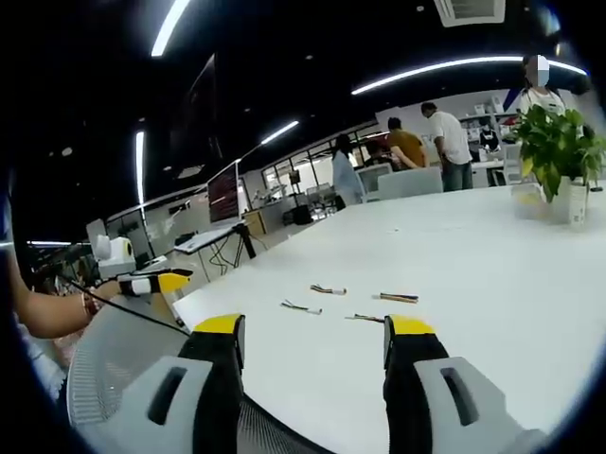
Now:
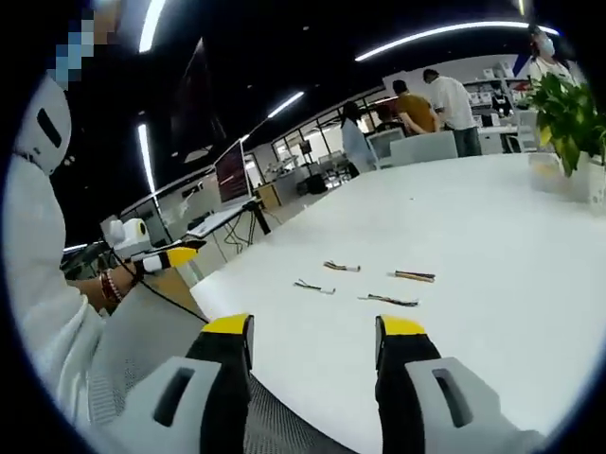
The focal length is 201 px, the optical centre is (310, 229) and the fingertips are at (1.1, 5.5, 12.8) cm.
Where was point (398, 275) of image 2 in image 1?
[382, 297]
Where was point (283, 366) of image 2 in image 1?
[270, 380]
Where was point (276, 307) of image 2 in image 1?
[263, 326]
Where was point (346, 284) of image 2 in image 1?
[332, 305]
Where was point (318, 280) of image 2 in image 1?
[304, 301]
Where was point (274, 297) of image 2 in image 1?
[260, 316]
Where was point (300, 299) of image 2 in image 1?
[287, 319]
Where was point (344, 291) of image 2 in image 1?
[330, 312]
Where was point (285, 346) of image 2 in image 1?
[271, 361]
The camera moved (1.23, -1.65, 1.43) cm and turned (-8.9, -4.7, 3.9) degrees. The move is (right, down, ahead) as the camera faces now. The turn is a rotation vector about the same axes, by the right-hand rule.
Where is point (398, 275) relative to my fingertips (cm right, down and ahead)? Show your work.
Same point in image 1: (382, 297)
Lens distortion: too large to triangulate
Estimated depth ≈ 29.3 cm
Right of the camera ≈ 14.0 cm
Down from the camera ≈ 7.3 cm
From the fingertips = (right, down, depth) - fingertips = (14.0, 7.3, 29.3) - (1.1, 5.5, 12.8) = (12.9, 1.8, 16.5) cm
Between the fingers? no
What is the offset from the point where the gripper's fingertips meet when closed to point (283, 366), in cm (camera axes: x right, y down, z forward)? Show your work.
Same point in image 1: (270, 380)
Lens distortion: too large to triangulate
Estimated depth ≈ 21.2 cm
Right of the camera ≈ -3.5 cm
Down from the camera ≈ 17.6 cm
From the fingertips = (right, down, depth) - fingertips = (-3.5, 17.6, 21.2) - (1.1, 5.5, 12.8) = (-4.6, 12.1, 8.4) cm
Between the fingers? no
